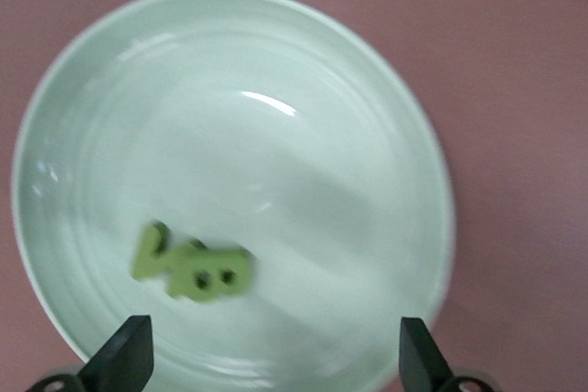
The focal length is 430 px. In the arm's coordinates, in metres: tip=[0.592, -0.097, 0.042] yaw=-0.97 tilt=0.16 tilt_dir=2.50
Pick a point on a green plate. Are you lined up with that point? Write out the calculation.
Green plate: at (408, 133)
Spot straight below the gripper: (295, 296)
Error right in the picture ≈ 0.051 m
Error up in the picture ≈ 0.079 m
Picture right, in the arm's axes = (cos(yaw), sin(yaw)) = (cos(-0.97), sin(-0.97)) = (0.565, -0.825)
Picture up, in the arm's axes = (-sin(yaw), cos(yaw)) = (0.825, 0.565)
Move = error right × picture right + error up × picture up = 0.051 × (0.565, -0.825) + 0.079 × (0.825, 0.565) = (0.094, 0.003) m
Goal = tip + move = (0.592, -0.097) + (0.094, 0.003) = (0.686, -0.094) m
Length of the move = √(0.094² + 0.003²) = 0.094 m
Lined up (within 0.02 m)? 0.094 ≥ 0.02, so no
